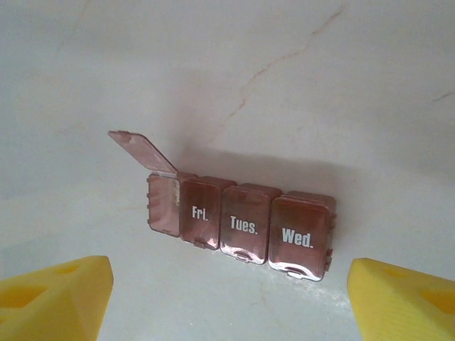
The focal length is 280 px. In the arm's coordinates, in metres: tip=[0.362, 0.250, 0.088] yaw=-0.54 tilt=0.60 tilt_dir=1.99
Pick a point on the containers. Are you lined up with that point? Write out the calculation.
Containers: at (242, 220)
Where the gripper would land if it went straight down: (279, 227)
Gap right in the picture ≈ -0.021 m
Gap up in the picture ≈ 0.000 m
Picture right, in the arm's axes = (cos(yaw), sin(yaw)) = (cos(-0.54), sin(-0.54)) = (0.858, -0.514)
Picture up, in the arm's axes = (-sin(yaw), cos(yaw)) = (0.514, 0.858)
Move = gap right × picture right + gap up × picture up = -0.021 × (0.858, -0.514) + 0.000 × (0.514, 0.858) = (-0.018, 0.011) m
New position = tip + move = (0.362, 0.250) + (-0.018, 0.011) = (0.344, 0.261) m
Length of the move = √((-0.018)² + 0.011²) = 0.021 m
Lined up (within 0.02 m)? 0.021 ≥ 0.02, so no
